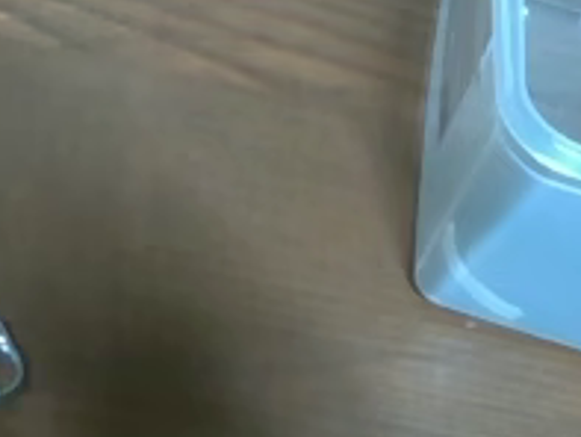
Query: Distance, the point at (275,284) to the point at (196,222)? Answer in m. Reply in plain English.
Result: The distance is about 0.033 meters.
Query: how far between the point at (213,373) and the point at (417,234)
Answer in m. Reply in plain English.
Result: It's about 0.085 meters.
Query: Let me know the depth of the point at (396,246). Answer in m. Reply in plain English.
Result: That's 0.331 meters.
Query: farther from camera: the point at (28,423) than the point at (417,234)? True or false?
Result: false
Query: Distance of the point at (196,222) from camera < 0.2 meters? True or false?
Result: false
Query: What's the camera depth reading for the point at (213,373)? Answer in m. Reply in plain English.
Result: That's 0.289 meters.
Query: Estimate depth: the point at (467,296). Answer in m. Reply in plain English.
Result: Depth: 0.302 meters.
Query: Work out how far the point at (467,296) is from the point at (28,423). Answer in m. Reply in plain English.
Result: Looks like 0.135 meters.
